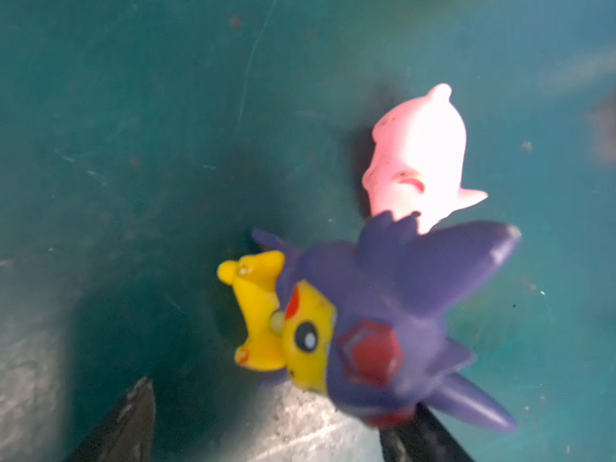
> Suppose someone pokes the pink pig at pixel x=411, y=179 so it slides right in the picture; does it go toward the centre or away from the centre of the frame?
Away from the centre.
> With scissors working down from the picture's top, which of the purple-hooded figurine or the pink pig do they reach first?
The pink pig.
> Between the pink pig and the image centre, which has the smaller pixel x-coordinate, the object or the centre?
The centre.
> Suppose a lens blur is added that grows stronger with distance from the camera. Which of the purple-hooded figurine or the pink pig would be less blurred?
The purple-hooded figurine.
